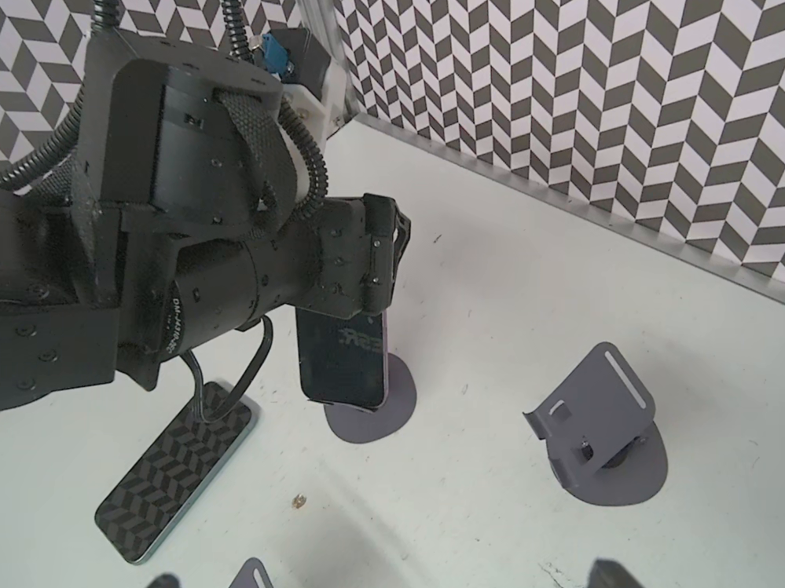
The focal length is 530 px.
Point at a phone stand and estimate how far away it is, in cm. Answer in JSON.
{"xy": [593, 419], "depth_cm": 34.1}
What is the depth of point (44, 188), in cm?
21.3
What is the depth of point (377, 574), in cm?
38.2
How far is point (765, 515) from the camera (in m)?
0.355
